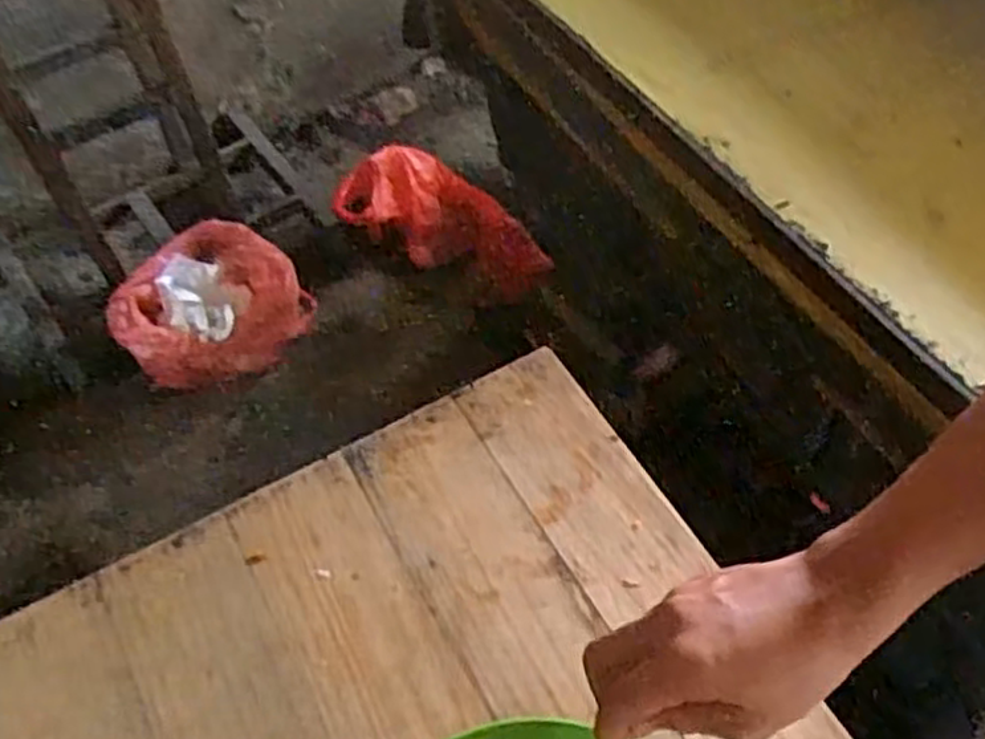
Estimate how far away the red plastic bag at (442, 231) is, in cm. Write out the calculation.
Endpoints: (354, 167), (541, 282)
Actual span: about 41.3 cm
Apparent span = sqrt((541 - 354)^2 + (282 - 167)^2) = 220 px
Focal length: about 930 px
Depth = focal length * actual span / apparent span = 930 * 41.3 / 220 = 174.6 cm
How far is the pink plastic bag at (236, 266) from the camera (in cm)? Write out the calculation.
Endpoints: (145, 375), (282, 250)
Actual span: about 31.4 cm
Apparent span = sqrt((282 - 145)^2 + (375 - 250)^2) = 185 px
Depth = focal length * actual span / apparent span = 930 * 31.4 / 185 = 157.8 cm
